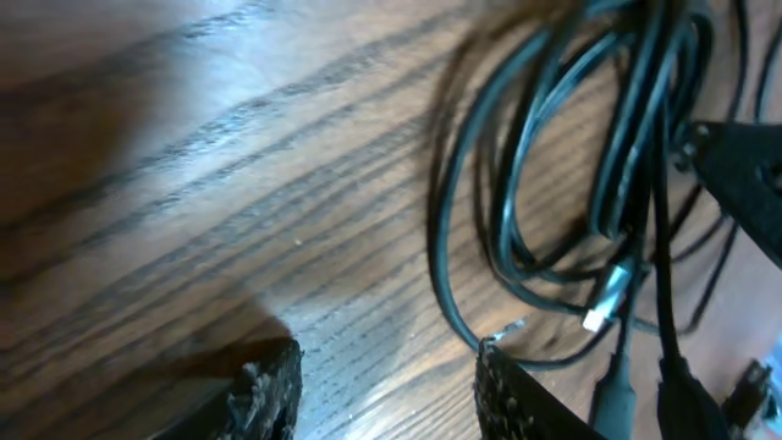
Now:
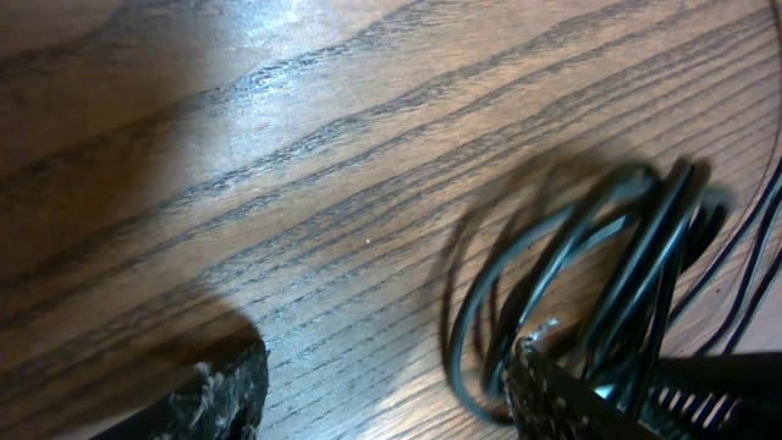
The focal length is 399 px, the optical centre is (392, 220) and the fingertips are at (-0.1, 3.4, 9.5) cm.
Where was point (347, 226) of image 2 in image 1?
[270, 227]
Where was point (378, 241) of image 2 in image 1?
[311, 241]
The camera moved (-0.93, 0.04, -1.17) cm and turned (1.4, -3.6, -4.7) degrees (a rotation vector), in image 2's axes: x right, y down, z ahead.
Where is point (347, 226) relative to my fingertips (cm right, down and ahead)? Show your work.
In image 1: (270, 227)
Lens distortion: small
Without the rotation = (270, 227) rotated by (-1.4, 3.6, 4.7) degrees = (296, 228)
Disparity in x = 296 - 347 = -51 px
Pixels from centre = 296 - 392 = -96 px
Depth = (focal length · move right - pixels from centre · move ahead) / disparity = (399 · (-0.93) - (-96) · (-1.17)) / (-51) = (-371.07 - 112.32) / (-51) = -483.39 / (-51) = 9.5 cm
Right of the camera = (x - centre x) · depth / focal length = (347 - 392) · 9.5 / 399 = -1.1 cm
Down from the camera = (y - centre y) · depth / focal length = (226 - 220) · 9.5 / 399 = 0.1 cm
From the fingertips = (right, down, depth) - fingertips = (-1.1, 0.1, 9.5) - (-0.1, 3.4, 9.5) = (-1.0, -3.3, 0.0) cm
Between the fingers? no
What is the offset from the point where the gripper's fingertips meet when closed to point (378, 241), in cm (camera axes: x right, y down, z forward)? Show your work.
In image 1: (311, 241)
Lens distortion: small
Without the rotation = (311, 241) rotated by (-1.4, 3.6, 4.7) degrees = (335, 245)
Disparity in x = 335 - 378 = -43 px
Pixels from centre = 335 - 392 = -57 px
Depth = (focal length · move right - pixels from centre · move ahead) / disparity = (399 · (-0.93) - (-57) · (-1.17)) / (-43) = (-371.07 - 66.69) / (-43) = -437.76 / (-43) = 10.2 cm
Right of the camera = (x - centre x) · depth / focal length = (378 - 392) · 10.2 / 399 = -0.4 cm
Down from the camera = (y - centre y) · depth / focal length = (241 - 220) · 10.2 / 399 = 0.5 cm
From the fingertips = (right, down, depth) - fingertips = (-0.4, 0.5, 10.2) - (-0.1, 3.4, 9.5) = (-0.3, -2.9, 0.7) cm
Between the fingers? no
